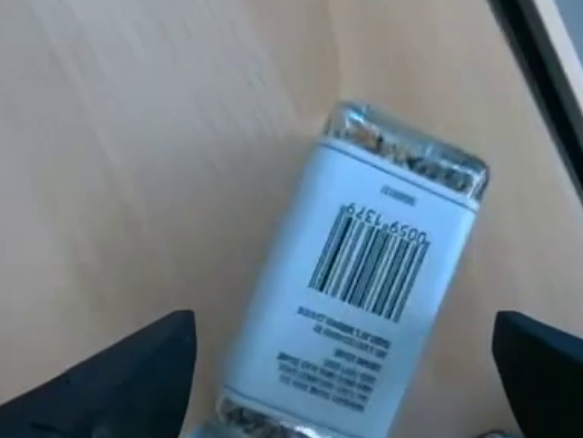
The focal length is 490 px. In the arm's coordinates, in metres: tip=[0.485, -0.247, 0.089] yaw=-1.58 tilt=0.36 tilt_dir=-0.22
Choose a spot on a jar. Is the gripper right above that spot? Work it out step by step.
Jar: at (340, 301)
Where the gripper would land: (342, 329)
Error right in the image ≈ 0.000 m
Error up in the image ≈ 0.006 m
Image right, in the arm's axes = (cos(yaw), sin(yaw)) = (cos(-1.58), sin(-1.58)) = (-0.009, -1.000)
Image up, in the arm's axes = (-sin(yaw), cos(yaw)) = (1.000, -0.009)
Move = error right × image right + error up × image up = 0.000 × (-0.009, -1.000) + 0.006 × (1.000, -0.009) = (0.006, 0.000) m
New position = tip + move = (0.485, -0.247) + (0.006, 0.000) = (0.491, -0.247) m
Distance to move = √(0.006² + 0.000²) = 0.006 m
Lined up (within 0.02 m)? 0.006 < 0.02, so yes
